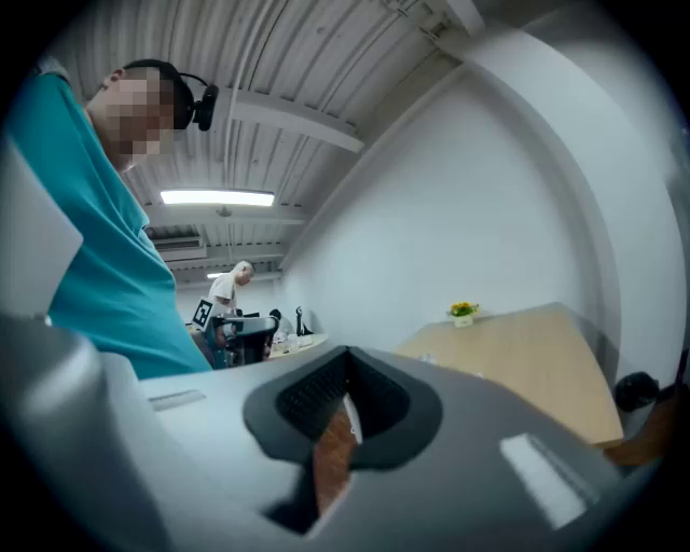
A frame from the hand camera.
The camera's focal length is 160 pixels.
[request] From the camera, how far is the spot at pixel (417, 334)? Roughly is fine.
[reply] 109 centimeters
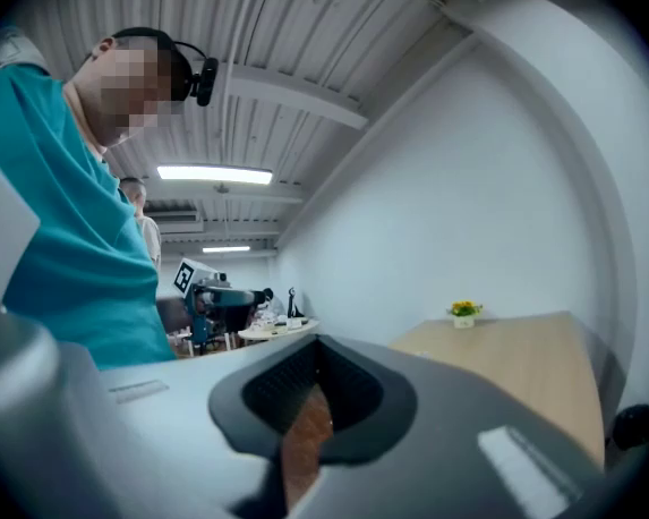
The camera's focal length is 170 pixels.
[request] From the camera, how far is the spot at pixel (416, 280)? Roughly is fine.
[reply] 129 centimeters
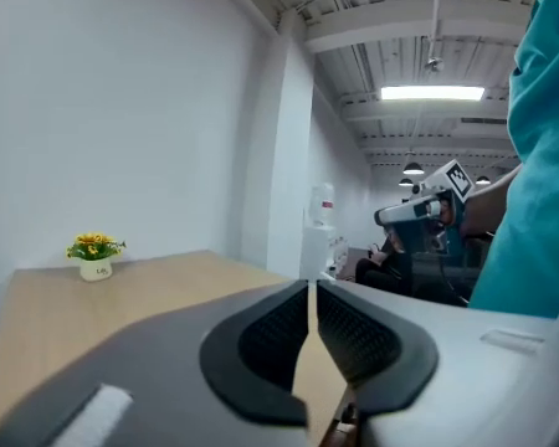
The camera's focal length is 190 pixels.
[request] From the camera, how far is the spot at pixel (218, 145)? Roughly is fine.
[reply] 112 centimeters
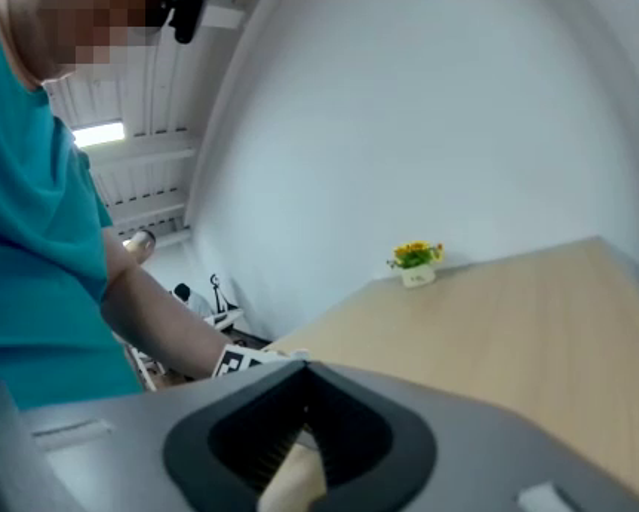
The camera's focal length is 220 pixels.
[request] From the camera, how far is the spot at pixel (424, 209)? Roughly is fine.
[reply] 87 centimeters
